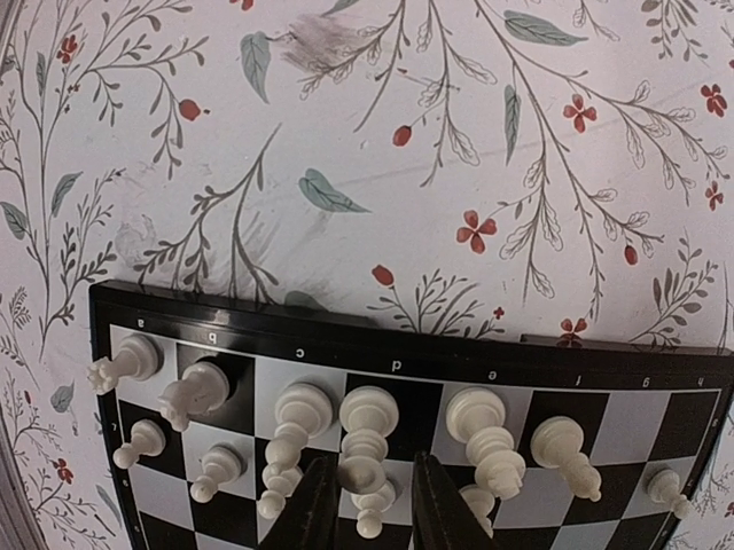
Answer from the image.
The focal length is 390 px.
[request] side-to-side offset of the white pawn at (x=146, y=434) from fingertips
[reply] Lining my fingers up with the white pawn at (x=146, y=434) takes a sideways move of 88 mm left.
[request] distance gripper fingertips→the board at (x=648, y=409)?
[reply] The distance separating the board at (x=648, y=409) from the fingertips is 109 mm.
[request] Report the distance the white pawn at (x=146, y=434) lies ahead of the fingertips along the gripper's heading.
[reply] The fingertips would come level with the white pawn at (x=146, y=434) after a forward move of 26 mm.
